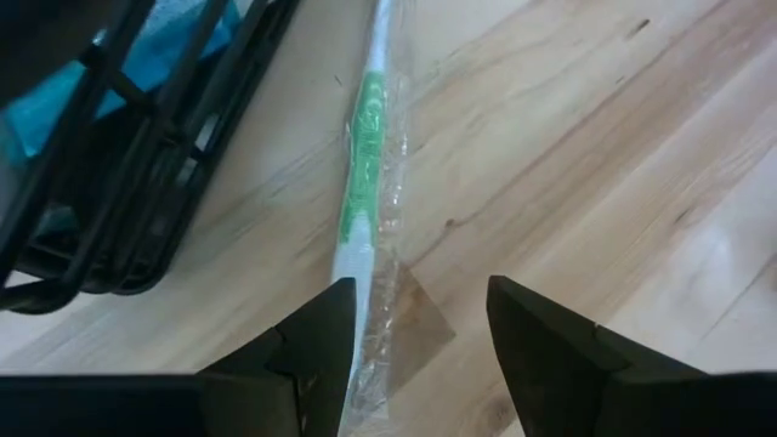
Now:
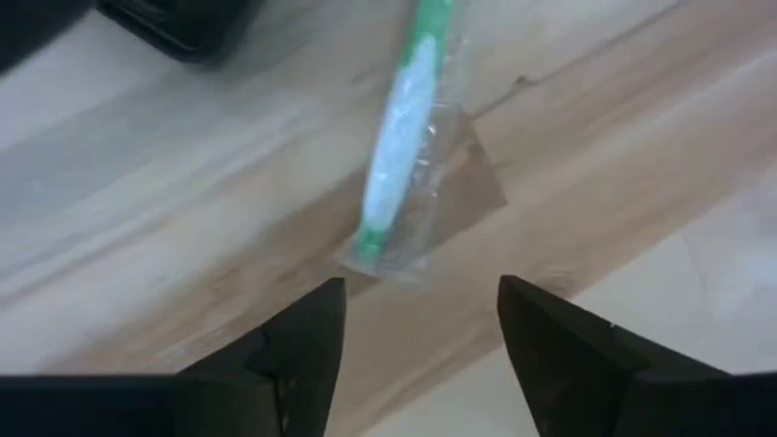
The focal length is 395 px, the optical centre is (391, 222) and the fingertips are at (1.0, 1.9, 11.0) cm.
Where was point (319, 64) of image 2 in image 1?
[262, 250]
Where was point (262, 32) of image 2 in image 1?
[198, 234]
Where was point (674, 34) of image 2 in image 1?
[575, 155]
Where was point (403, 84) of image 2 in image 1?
[344, 258]
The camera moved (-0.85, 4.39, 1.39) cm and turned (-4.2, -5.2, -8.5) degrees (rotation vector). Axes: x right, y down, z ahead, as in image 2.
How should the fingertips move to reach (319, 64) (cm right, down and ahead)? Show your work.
Match in image 1: (262, 250)
Lens distortion: small
With the camera's turn undone = (262, 250) rotated by (4.2, 5.2, 8.5) degrees = (300, 204)
Parallax in y = 204 − 64 = 140 px
Pixels from centre = 204 − 222 = -18 px
Depth = (focal length × move down − pixels from centre × move ahead) ÷ parallax = (395 × 4.39 − (-18) × 1.39) ÷ 140 = (1734.05 − (-25.02)) ÷ 140 = 1759.07 ÷ 140 = 12.6 cm
Right of the camera = (x − centre x) × depth ÷ focal length = (319 − 391) × 12.6 ÷ 395 = -2.3 cm
Down from the camera = (y − centre y) × depth ÷ focal length = (64 − 222) × 12.6 ÷ 395 = -5.0 cm
Offset = (right, down, depth) − fingertips = (-2.3, -5.0, 12.6) − (1.0, 1.9, 11.0) = (-3.3, -6.9, 1.6) cm
If I closed now, would that point be between the fingertips? no
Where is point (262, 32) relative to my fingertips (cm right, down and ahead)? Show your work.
Match in image 1: (198, 234)
Lens distortion: small
With the camera's turn undone = (198, 234) rotated by (4.2, 5.2, 8.5) degrees = (242, 180)
Parallax in y = 180 − 32 = 148 px
Pixels from centre = 180 − 222 = -42 px
Depth = (focal length × move down − pixels from centre × move ahead) ÷ parallax = (395 × 4.39 − (-42) × 1.39) ÷ 148 = (1734.05 − (-58.38)) ÷ 148 = 1792.43 ÷ 148 = 12.1 cm
Right of the camera = (x − centre x) × depth ÷ focal length = (262 − 391) × 12.1 ÷ 395 = -4.0 cm
Down from the camera = (y − centre y) × depth ÷ focal length = (32 − 222) × 12.1 ÷ 395 = -5.8 cm
Offset = (right, down, depth) − fingertips = (-4.0, -5.8, 12.1) − (1.0, 1.9, 11.0) = (-5.0, -7.7, 1.1) cm
If I closed now, would that point be between the fingertips? no
